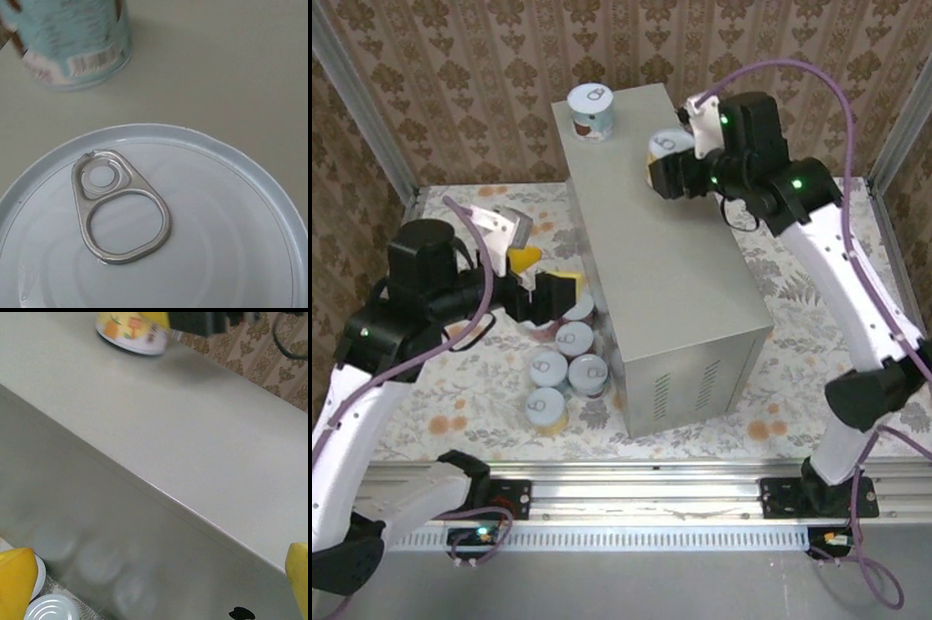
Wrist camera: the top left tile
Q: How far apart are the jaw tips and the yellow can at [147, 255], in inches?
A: 0.9 inches
